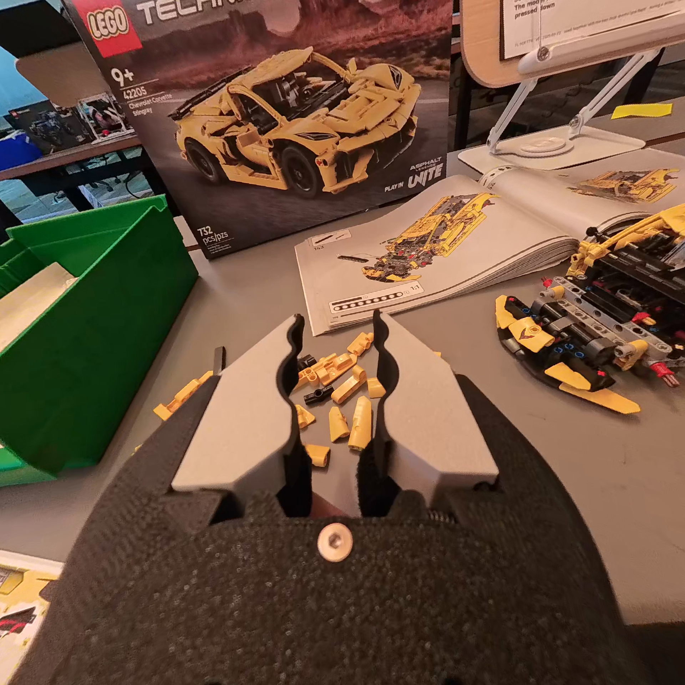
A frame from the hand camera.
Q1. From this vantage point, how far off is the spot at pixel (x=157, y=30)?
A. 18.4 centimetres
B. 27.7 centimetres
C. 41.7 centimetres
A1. B

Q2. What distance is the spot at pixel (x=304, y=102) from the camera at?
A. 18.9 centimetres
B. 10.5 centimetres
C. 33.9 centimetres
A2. C

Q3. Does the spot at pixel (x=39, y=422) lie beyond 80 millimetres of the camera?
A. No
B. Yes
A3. B

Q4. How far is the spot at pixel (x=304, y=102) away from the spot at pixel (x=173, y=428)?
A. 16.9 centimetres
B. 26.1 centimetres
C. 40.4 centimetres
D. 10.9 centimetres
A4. C

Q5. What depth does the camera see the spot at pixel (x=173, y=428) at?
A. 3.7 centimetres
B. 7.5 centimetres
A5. B

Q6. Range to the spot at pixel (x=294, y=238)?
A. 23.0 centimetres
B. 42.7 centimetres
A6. B

